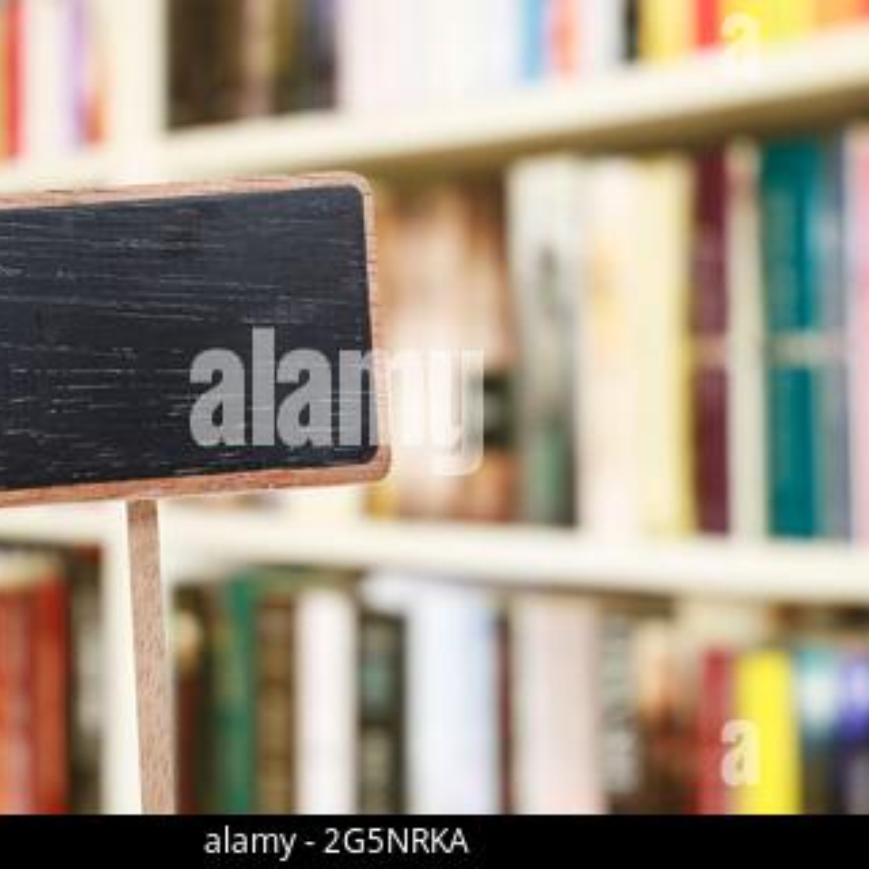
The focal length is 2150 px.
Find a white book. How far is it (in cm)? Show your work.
Pixel: (745, 346)
Edges: (742, 142), (748, 536)
Size in pixels = √((748 - 742)² + (536 - 142)²) = 394 px
Actual size ≈ 22.3 cm
Depth = focal length · actual size / size in pixels = 2150 · 22.3 / 394 = 121.7 cm
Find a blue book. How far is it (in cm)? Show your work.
Pixel: (794, 332)
Edges: (791, 142), (794, 536)
Size in pixels = √((794 - 791)² + (536 - 142)²) = 394 px
Actual size ≈ 22.0 cm
Depth = focal length · actual size / size in pixels = 2150 · 22.0 / 394 = 120.1 cm
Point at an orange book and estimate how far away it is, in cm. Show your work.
Pixel: (50, 696)
Edges: (50, 582), (52, 813)
Size in pixels = √((52 - 50)² + (813 - 582)²) = 231 px
Actual size ≈ 16.4 cm
Depth = focal length · actual size / size in pixels = 2150 · 16.4 / 231 = 152.6 cm
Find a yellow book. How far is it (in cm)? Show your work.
Pixel: (663, 346)
Edges: (661, 158), (666, 533)
Size in pixels = √((666 - 661)² + (533 - 158)²) = 375 px
Actual size ≈ 21.7 cm
Depth = focal length · actual size / size in pixels = 2150 · 21.7 / 375 = 124.4 cm
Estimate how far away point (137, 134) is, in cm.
143.6
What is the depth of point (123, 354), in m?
0.92
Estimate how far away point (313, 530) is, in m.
1.38
